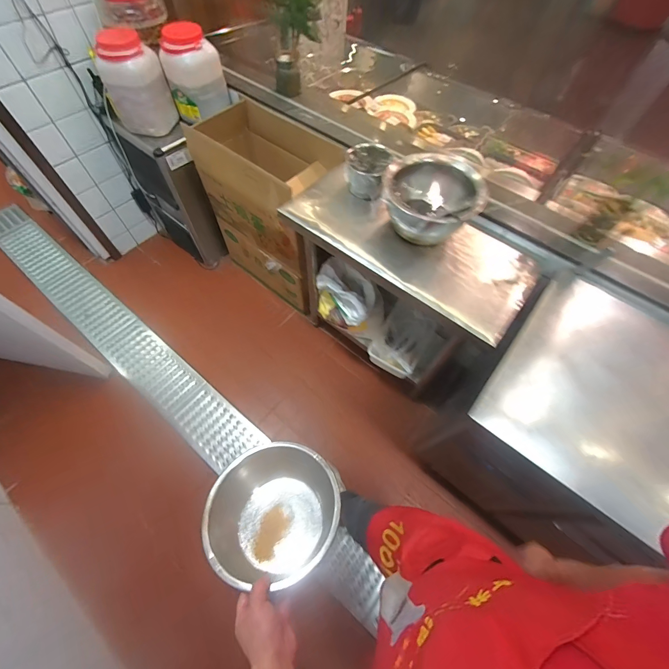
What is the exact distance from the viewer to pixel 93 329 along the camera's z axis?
165.8 centimetres

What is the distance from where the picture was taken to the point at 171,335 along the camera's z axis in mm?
1631

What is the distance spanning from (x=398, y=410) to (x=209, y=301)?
3.842ft

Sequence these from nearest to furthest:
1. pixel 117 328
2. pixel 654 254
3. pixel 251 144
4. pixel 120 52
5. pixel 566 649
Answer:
pixel 566 649
pixel 654 254
pixel 120 52
pixel 251 144
pixel 117 328

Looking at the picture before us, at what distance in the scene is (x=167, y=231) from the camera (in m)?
1.987

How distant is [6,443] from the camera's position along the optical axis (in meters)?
1.374

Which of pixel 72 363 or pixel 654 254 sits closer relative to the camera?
pixel 654 254

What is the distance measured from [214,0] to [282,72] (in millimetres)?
912

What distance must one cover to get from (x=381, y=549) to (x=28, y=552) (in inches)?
50.66

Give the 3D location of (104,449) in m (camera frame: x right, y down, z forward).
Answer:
(-1.082, 0.543, 1.472)

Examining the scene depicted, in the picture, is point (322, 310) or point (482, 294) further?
point (322, 310)

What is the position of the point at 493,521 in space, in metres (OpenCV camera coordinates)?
(0.626, 0.739, 1.236)

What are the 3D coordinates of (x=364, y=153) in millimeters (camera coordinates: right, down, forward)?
(106, -639, 1108)

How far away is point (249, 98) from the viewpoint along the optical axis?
1.367m

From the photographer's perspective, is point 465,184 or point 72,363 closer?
point 465,184

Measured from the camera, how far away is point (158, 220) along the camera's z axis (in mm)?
1936

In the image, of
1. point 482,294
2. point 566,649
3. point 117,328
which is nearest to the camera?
point 566,649

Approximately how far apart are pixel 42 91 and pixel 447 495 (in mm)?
2448

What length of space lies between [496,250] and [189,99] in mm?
1404

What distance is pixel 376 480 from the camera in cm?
138.6

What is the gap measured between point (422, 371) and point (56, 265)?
2214 millimetres

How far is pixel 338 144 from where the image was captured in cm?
125.5

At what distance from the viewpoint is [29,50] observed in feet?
4.083
